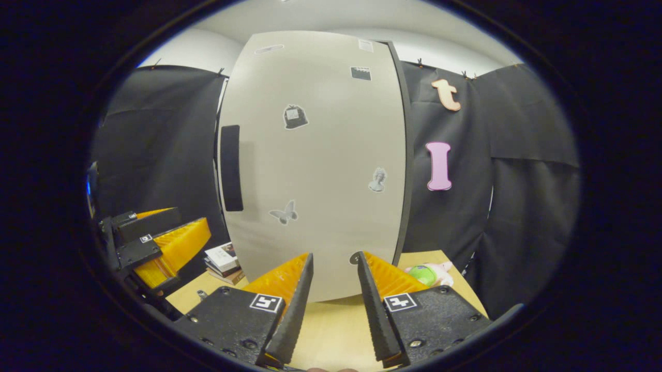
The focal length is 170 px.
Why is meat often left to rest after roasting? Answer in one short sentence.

Resting helps the meat hold on to its juices when it is cut.

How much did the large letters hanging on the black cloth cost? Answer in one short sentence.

I can't tell the price of the letters from a photo.

What is the distance between the camera and point (x=373, y=232)?

34 cm.

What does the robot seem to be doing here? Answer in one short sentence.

It seems to be approaching a large pale panel with its gripper open, perhaps to interact with it.

is the camera less than 20 cm away from point (x=282, y=166)
Answer yes or no.

No.

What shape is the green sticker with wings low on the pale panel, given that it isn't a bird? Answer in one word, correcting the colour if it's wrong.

Grey

how far away is point (x=444, y=130) from the camera in this shot

78 cm.

camera to the door near (x=315, y=165) distance pls

29 cm.

